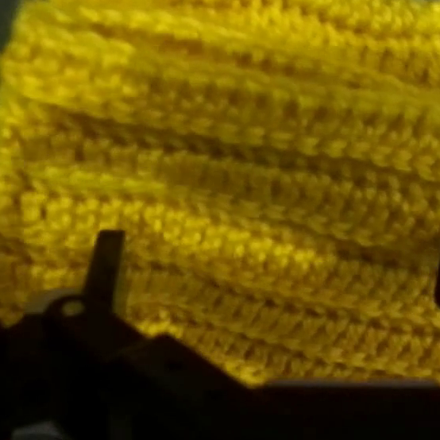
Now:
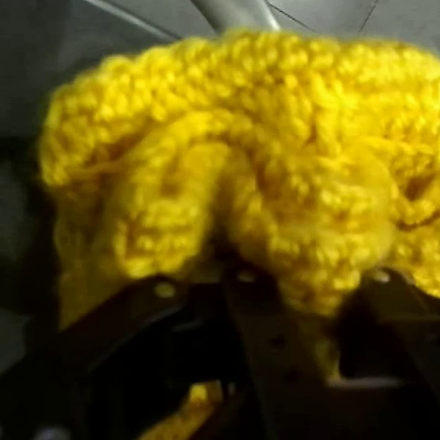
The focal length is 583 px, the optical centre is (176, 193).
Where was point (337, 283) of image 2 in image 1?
moved
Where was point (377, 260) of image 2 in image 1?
moved
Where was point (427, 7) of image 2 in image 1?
out of view
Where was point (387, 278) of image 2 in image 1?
on the gripper
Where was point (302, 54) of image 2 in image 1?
moved
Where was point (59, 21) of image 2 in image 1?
out of view
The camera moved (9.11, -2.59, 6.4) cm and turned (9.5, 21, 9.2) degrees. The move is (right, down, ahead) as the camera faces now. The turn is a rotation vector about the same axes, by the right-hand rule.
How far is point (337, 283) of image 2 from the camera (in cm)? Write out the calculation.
Same point in image 1: it moved, so can't triangulate
Estimated depth ≈ 12.1 cm
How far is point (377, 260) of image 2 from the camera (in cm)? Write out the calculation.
Same point in image 1: it moved, so can't triangulate
Estimated depth ≈ 12.7 cm
